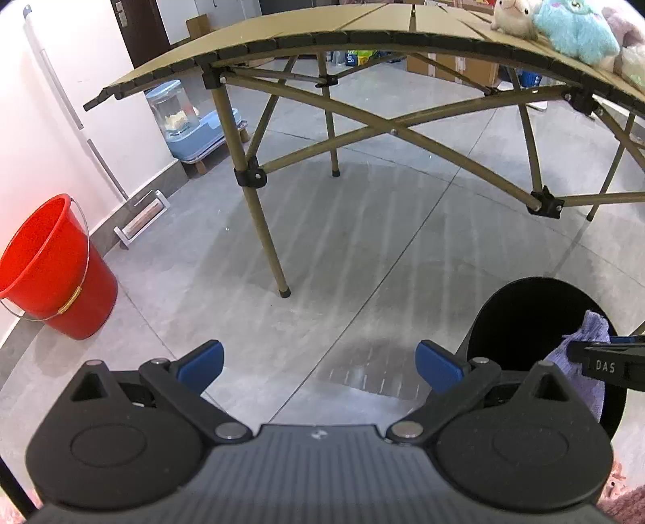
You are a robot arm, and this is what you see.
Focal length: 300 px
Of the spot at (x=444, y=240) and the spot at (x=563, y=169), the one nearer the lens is the spot at (x=444, y=240).
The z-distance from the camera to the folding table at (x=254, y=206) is 17.4 inches.
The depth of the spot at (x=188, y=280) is 27.7 inches.
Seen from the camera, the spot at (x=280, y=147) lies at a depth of 40.3 inches.
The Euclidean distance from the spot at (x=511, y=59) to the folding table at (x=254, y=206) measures 15.2 inches.
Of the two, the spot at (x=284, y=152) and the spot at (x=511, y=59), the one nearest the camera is the spot at (x=511, y=59).
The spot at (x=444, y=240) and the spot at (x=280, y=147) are 26.6 inches apart.
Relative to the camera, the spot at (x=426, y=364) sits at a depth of 4.8 inches.
